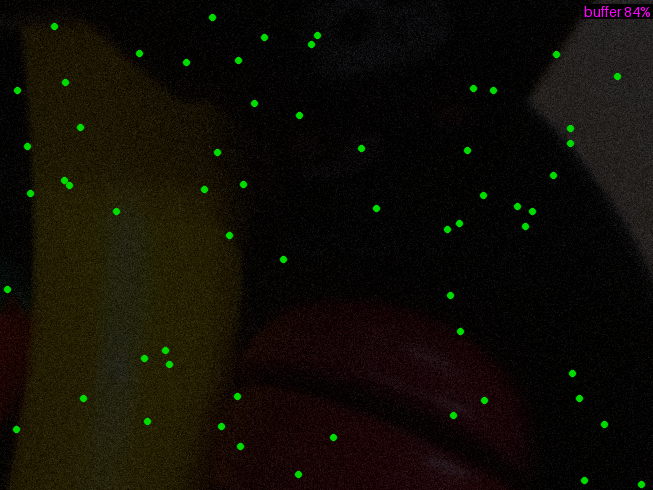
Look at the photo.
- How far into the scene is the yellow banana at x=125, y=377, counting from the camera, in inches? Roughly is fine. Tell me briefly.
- Depth: 5 in.
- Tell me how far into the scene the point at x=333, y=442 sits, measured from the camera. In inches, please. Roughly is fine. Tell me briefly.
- About 5 in.
